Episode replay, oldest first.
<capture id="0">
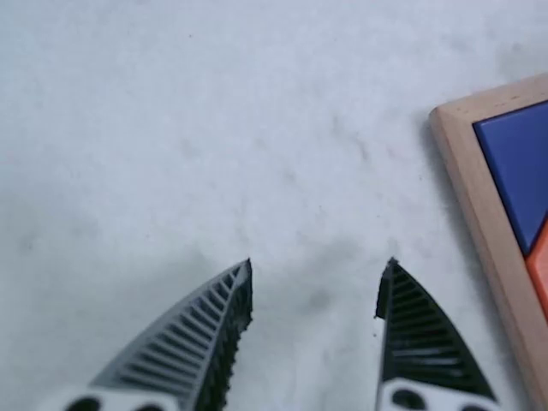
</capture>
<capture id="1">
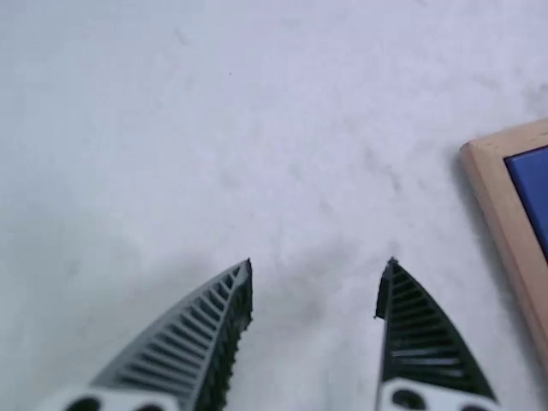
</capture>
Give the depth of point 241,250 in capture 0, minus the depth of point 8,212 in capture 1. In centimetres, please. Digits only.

-3.0

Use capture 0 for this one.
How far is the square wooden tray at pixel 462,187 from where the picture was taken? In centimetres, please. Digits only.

13.9

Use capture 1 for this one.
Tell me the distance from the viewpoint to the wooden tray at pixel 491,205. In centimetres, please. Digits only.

14.3

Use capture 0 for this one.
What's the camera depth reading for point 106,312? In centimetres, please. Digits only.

15.4

